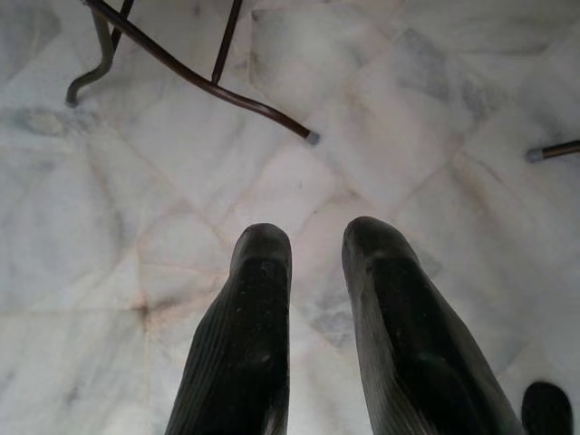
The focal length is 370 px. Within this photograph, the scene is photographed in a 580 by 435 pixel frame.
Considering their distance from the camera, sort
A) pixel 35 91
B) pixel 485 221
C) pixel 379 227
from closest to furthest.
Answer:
pixel 379 227, pixel 485 221, pixel 35 91

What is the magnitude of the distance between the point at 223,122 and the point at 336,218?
1.137ft

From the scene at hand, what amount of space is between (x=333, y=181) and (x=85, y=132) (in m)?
0.620

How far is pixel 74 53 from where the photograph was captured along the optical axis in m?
0.957

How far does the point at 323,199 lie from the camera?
746 millimetres

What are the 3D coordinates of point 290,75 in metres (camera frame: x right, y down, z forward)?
(-0.001, -0.331, 0.846)

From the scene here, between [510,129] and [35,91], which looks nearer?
[510,129]

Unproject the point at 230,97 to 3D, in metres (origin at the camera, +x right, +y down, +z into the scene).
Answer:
(-0.116, -0.233, 0.703)

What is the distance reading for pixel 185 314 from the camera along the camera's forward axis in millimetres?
736

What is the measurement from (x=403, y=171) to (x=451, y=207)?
0.382ft

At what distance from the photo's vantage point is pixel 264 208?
2.507ft

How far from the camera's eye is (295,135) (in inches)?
31.53

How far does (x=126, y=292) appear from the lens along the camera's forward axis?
0.773m

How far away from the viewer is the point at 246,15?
904 mm

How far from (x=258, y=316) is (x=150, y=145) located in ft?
2.876

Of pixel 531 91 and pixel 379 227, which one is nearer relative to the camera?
pixel 379 227

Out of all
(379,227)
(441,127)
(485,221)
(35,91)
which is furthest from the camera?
(35,91)

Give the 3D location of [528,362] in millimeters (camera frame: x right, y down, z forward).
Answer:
(403, 244, 617)

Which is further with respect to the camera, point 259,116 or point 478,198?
point 259,116

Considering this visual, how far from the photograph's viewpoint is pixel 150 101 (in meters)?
0.885

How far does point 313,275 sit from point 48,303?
59.1 cm

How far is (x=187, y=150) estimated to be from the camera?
0.836 meters

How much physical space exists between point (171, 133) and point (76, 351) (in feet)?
1.677
